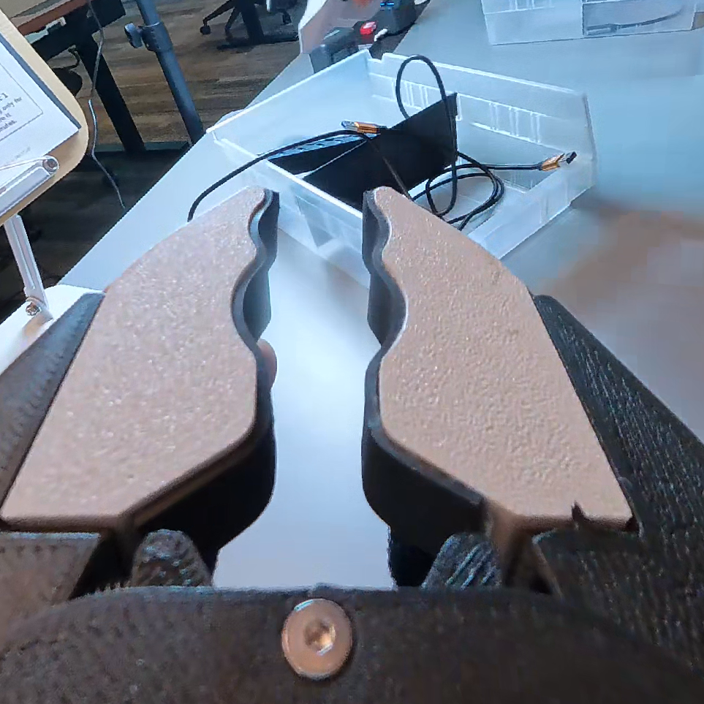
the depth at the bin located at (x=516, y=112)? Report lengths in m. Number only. 0.509
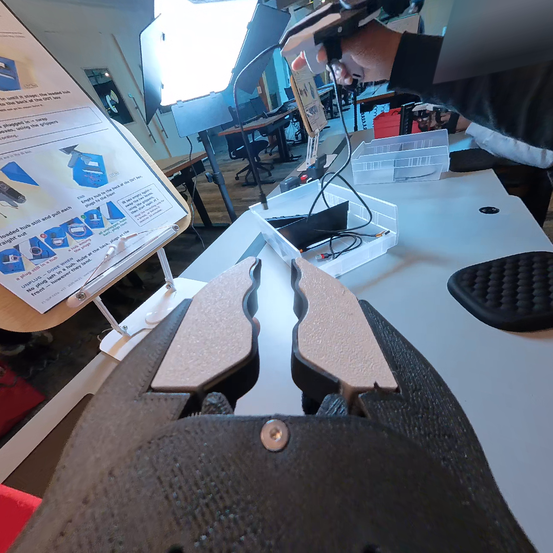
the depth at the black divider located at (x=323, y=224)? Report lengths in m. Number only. 0.550
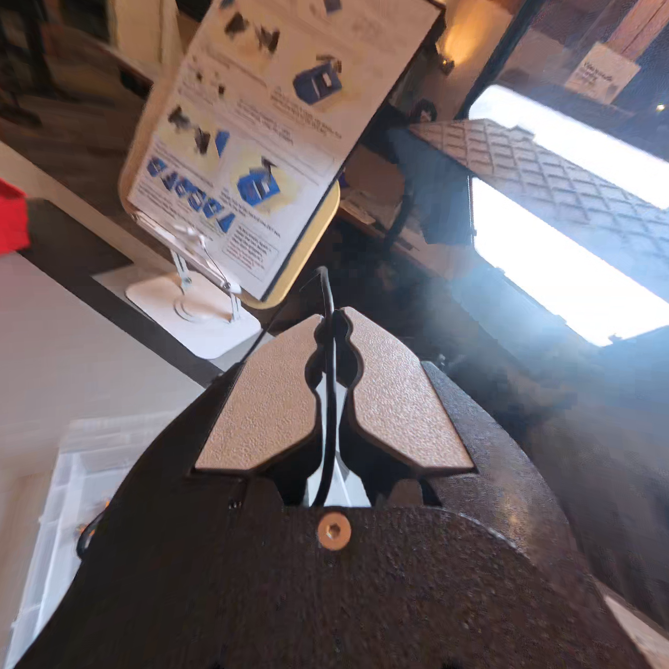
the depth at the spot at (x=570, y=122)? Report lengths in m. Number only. 0.174
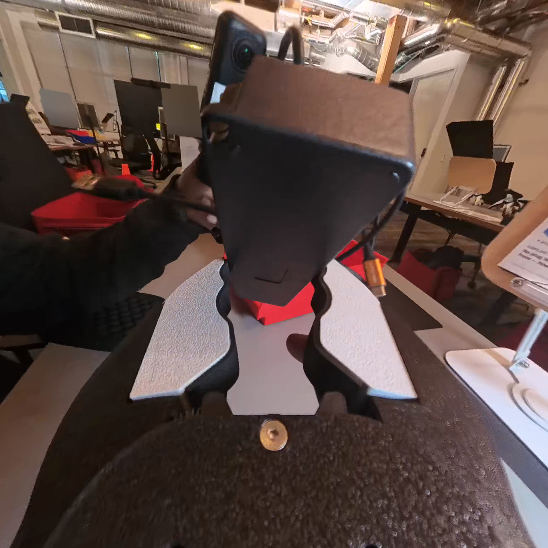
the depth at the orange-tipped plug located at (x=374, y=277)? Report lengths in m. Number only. 0.165
